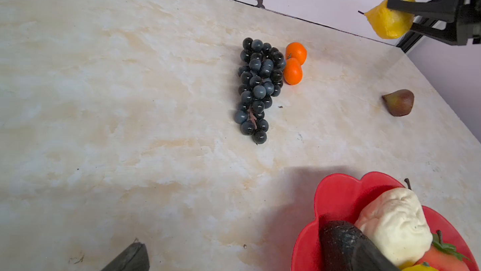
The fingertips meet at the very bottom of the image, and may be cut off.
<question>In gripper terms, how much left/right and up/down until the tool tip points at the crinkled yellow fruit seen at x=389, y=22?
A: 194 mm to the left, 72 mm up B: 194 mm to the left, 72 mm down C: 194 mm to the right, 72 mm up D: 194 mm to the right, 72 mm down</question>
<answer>C</answer>
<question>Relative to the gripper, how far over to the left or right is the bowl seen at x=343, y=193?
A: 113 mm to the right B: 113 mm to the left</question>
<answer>A</answer>
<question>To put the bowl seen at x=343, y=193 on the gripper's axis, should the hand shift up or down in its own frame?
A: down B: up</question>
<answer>A</answer>
